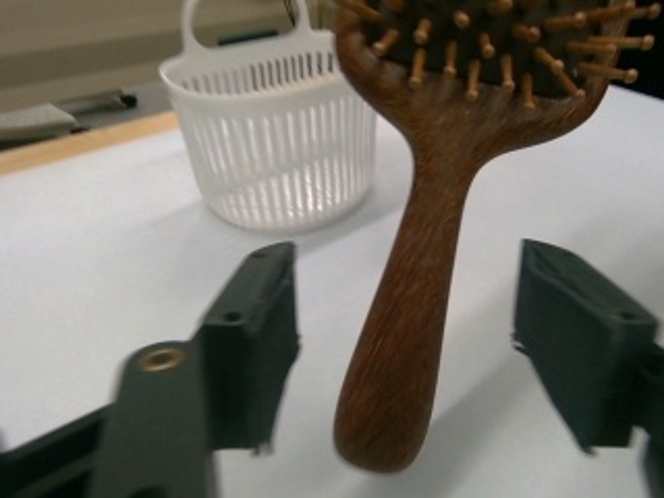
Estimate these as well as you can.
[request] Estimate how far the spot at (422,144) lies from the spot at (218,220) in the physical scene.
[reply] ~0.208 metres
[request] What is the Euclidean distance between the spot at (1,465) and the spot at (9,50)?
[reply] ~1.427 metres
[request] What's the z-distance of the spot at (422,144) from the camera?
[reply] ~0.131 metres
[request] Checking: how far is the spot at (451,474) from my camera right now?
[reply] ~0.174 metres
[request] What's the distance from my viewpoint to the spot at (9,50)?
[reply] ~1.156 metres
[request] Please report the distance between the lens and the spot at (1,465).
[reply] ~0.057 metres
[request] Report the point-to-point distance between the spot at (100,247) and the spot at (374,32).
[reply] ~0.236 metres
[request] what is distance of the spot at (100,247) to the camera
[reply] ~0.292 metres
